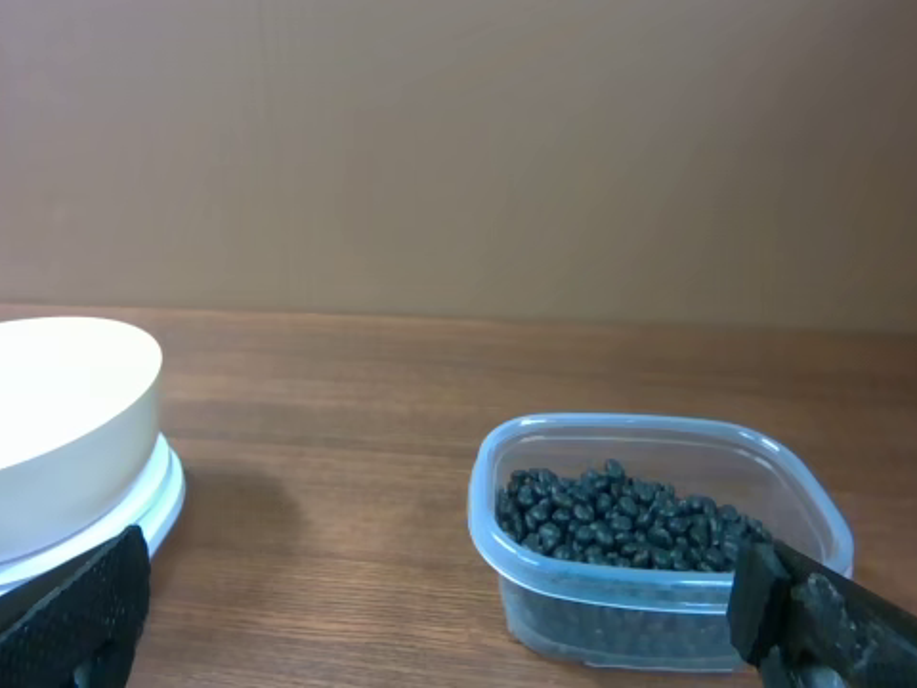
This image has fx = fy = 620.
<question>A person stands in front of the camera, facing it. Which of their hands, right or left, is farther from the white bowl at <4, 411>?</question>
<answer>Left.</answer>
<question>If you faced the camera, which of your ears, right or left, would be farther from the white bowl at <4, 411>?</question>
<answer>Left.</answer>
